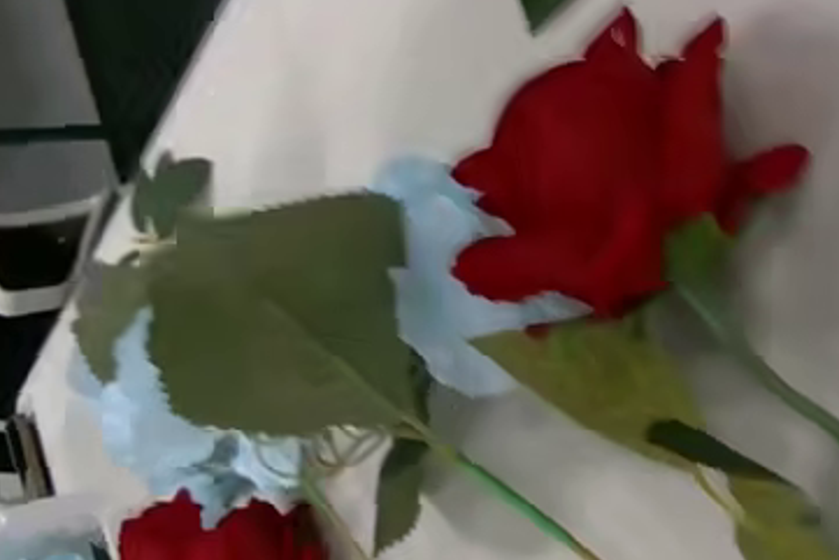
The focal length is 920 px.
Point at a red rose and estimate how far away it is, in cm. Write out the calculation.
Position in the image: (591, 182)
Endpoints: (462, 283), (719, 91)
Size in pixels = √((719 − 462)² + (283 − 91)²) = 321 px
True size ≈ 7.8 cm
Depth = focal length × true size ÷ size in pixels = 920 × 7.8 ÷ 321 = 22.4 cm
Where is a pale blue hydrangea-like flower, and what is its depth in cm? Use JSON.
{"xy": [431, 312], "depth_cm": 28.1}
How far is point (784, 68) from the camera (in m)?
0.233
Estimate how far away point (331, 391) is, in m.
0.284
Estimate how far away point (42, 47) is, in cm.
282.4
